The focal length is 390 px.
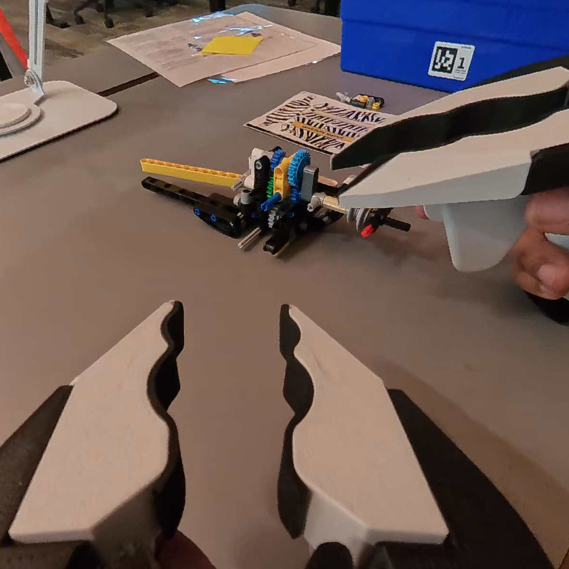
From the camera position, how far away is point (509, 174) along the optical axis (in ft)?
0.499

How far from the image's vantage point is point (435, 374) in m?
0.212

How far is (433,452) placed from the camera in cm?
7.7

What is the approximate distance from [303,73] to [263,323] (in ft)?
1.378

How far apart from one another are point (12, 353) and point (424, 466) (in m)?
0.238

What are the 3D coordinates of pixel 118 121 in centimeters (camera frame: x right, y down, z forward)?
(-19.0, -17.9, 45.3)

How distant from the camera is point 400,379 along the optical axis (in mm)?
210

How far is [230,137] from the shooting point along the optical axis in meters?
0.419

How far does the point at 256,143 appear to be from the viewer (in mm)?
411

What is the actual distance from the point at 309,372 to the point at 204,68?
57.3 centimetres

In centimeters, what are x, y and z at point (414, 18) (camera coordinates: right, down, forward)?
(12.8, -26.4, 46.6)

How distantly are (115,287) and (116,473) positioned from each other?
0.214 metres

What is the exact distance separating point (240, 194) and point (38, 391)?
181 mm

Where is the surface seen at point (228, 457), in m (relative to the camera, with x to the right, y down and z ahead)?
(-0.027, 0.084, 0.173)

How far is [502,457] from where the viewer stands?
0.590 ft

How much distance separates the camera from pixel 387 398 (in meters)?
0.091

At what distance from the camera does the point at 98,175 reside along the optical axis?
0.367 metres
